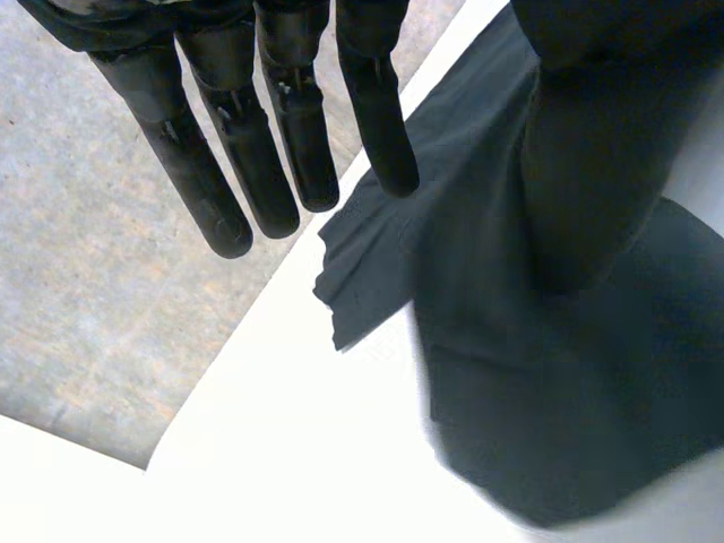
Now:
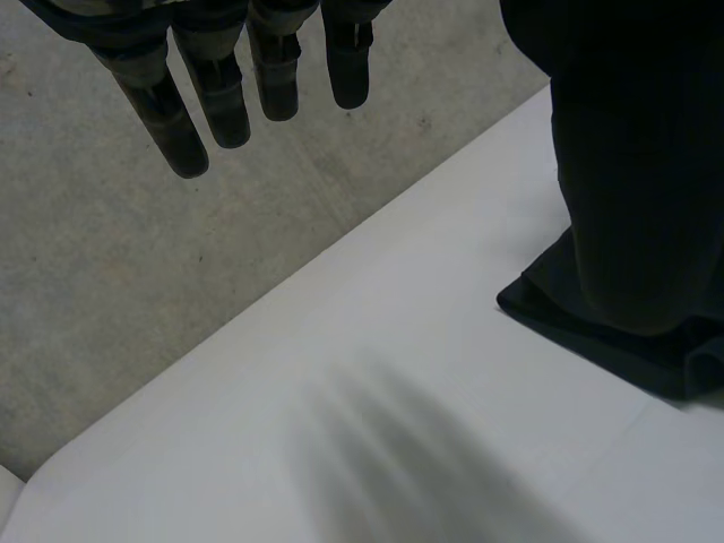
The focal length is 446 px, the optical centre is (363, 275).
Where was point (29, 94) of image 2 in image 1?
[11, 122]
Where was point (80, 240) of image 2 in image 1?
[109, 246]
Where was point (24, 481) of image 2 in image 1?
[143, 469]
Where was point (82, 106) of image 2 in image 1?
[62, 118]
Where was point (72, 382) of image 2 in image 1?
[152, 376]
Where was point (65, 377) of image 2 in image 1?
[143, 373]
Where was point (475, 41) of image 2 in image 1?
out of view
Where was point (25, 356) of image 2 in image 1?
[103, 364]
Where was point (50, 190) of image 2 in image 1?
[65, 208]
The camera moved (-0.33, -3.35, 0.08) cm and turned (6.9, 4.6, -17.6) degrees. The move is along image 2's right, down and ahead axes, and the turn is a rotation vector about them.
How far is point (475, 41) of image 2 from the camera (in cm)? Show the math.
In image 1: out of view, so can't triangulate
Depth by eye ≈ 75.9 cm
